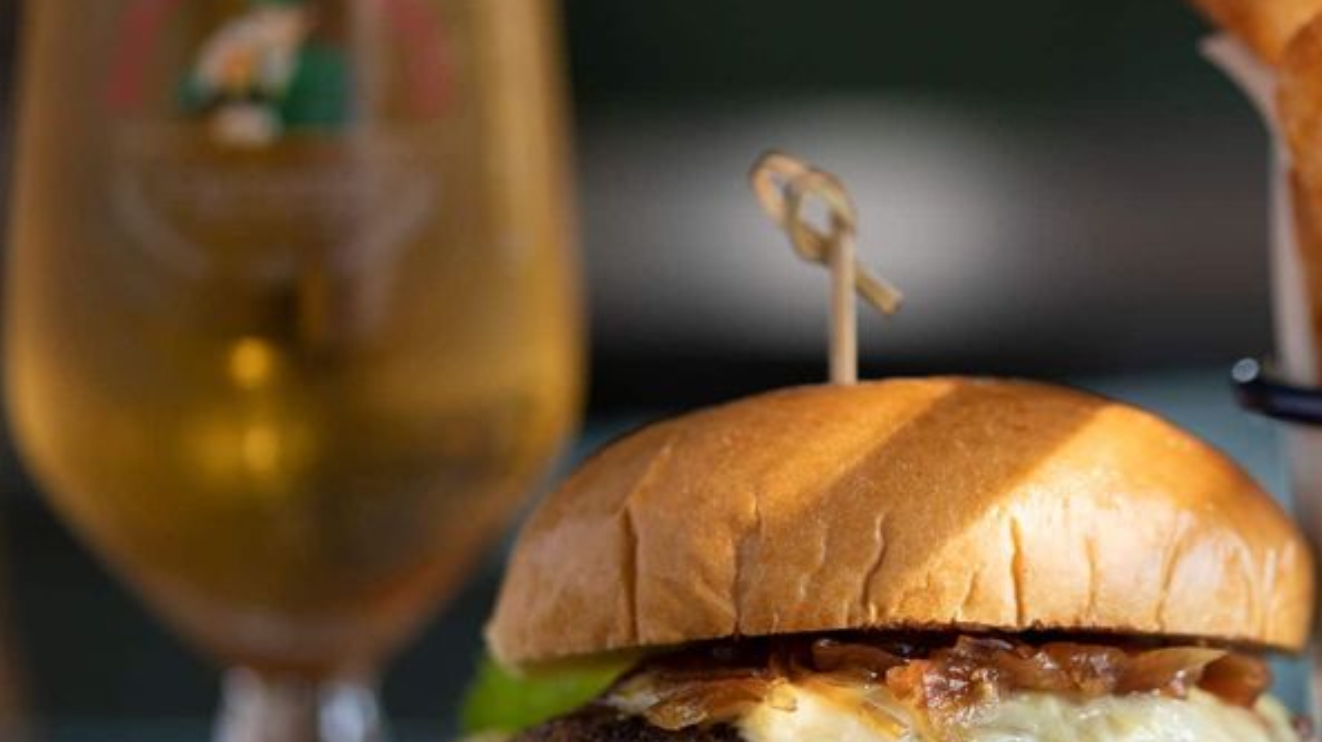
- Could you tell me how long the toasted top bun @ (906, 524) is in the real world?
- It's 10.0 cm long.
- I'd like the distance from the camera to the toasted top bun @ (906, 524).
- The depth is 54.2 cm.
